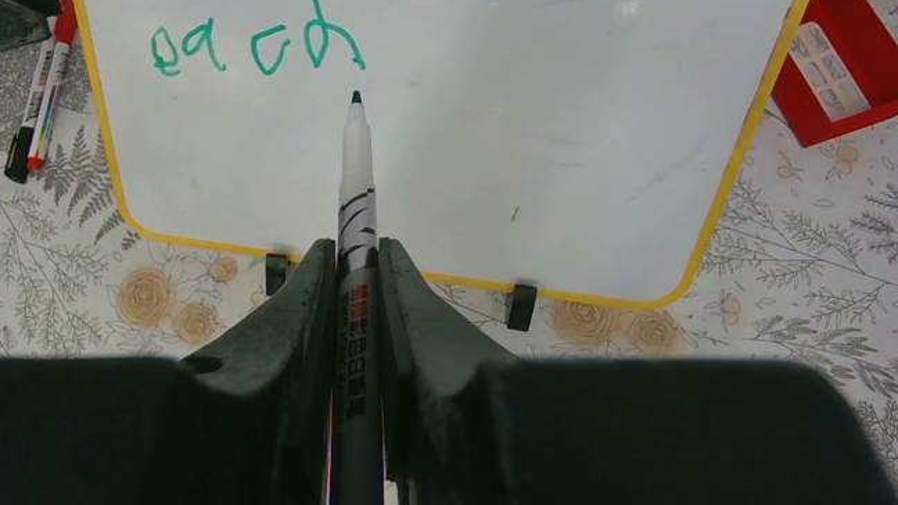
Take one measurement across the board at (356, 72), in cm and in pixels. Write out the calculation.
True span ~ 34.6 cm
Edge pixels: (90, 72), (775, 72)
Span in the image = 775 - 90 = 685 px
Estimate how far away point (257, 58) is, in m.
0.316
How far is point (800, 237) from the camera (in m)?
0.377
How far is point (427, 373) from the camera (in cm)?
7.0
